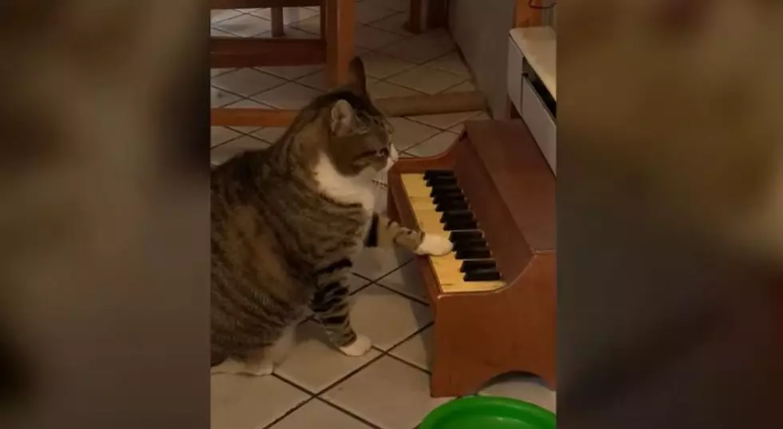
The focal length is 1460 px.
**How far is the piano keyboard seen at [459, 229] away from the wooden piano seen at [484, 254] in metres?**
About 0.08 m.

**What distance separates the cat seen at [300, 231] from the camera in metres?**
1.87 m, roughly.

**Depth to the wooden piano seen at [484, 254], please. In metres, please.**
It's 1.90 m away.

